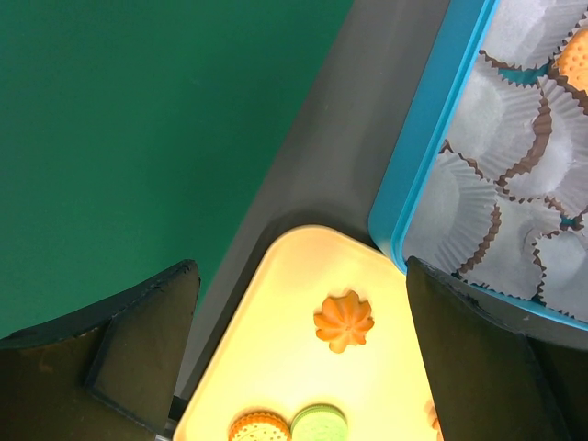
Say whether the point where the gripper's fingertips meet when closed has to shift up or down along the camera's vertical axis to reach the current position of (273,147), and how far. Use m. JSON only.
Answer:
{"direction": "up", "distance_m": 0.063}

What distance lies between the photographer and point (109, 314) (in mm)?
88

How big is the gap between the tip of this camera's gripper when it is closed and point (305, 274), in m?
0.10

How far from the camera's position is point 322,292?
254 millimetres

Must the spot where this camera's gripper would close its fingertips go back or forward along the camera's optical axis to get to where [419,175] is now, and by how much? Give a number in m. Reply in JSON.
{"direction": "forward", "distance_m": 0.038}

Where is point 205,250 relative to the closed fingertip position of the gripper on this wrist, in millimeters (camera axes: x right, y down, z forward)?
(-59, -1, 74)

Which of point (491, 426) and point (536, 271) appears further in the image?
point (536, 271)

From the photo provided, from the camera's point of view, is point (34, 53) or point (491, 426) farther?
point (34, 53)

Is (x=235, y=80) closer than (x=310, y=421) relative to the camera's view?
Yes

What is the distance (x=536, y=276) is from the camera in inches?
9.27

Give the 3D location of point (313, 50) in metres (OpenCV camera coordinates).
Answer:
(0.009, -0.099, 0.206)

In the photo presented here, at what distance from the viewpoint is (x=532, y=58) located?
212mm

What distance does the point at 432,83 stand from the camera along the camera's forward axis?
0.20 metres

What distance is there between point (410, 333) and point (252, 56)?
0.22 metres

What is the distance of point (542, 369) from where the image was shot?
0.06 m

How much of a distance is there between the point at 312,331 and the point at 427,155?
148 mm

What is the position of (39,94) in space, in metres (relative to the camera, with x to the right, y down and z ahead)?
(-0.144, -0.070, 0.196)

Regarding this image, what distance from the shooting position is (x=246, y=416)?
0.27 m

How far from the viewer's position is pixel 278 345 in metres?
0.26

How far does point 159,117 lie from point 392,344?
22.3cm

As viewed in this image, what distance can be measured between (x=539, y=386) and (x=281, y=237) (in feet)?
0.59

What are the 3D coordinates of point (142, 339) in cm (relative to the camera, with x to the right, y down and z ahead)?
(-4.3, 3.3, 9.8)

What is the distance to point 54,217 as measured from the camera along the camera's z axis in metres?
0.21

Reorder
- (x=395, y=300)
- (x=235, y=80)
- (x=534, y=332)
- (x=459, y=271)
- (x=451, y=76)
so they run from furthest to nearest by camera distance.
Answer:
1. (x=395, y=300)
2. (x=459, y=271)
3. (x=235, y=80)
4. (x=451, y=76)
5. (x=534, y=332)

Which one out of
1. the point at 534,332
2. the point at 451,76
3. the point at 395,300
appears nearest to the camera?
the point at 534,332

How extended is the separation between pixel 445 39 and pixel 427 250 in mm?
131

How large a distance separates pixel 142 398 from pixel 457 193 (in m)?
0.22
